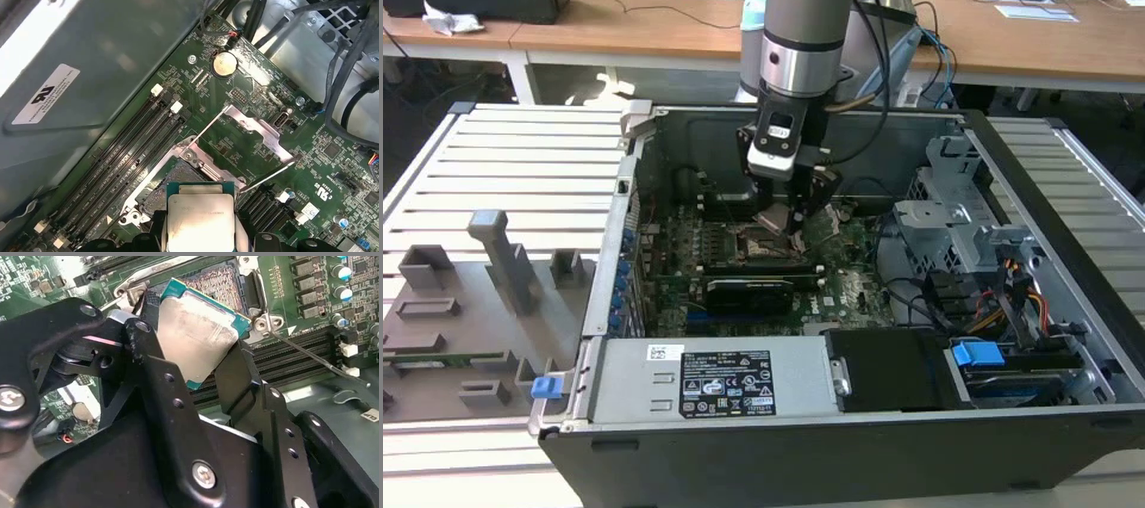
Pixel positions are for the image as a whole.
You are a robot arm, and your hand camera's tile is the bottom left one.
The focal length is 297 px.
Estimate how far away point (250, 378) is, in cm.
12.4
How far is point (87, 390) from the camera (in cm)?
23.3
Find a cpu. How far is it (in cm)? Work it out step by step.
Pixel: (199, 341)
Edges: (160, 296), (223, 357)
Span in pixels = √((223 − 160)² + (357 − 296)²) = 88 px
Physical span ≈ 4.5 cm
Depth = focal length × physical span / span in pixels = 297 × 4.5 / 88 = 15.2 cm
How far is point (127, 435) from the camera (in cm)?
7.0
